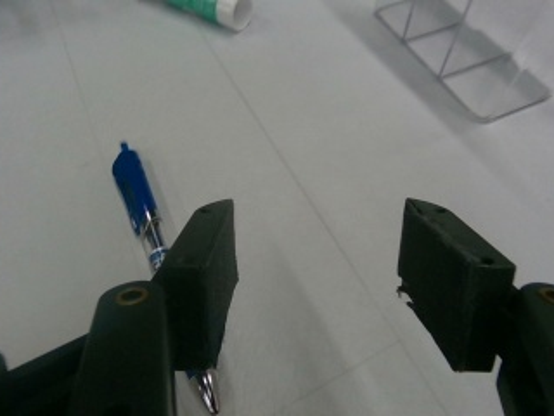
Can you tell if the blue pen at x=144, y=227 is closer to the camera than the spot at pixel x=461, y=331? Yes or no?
no
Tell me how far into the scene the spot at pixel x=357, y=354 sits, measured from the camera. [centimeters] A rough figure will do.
approx. 16 cm
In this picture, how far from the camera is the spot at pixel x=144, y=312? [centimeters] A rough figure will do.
approx. 6 cm
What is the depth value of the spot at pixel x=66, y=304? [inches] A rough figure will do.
approx. 7 in
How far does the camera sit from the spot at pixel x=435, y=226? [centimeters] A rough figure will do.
approx. 8 cm
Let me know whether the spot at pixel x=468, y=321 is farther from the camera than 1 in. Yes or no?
yes
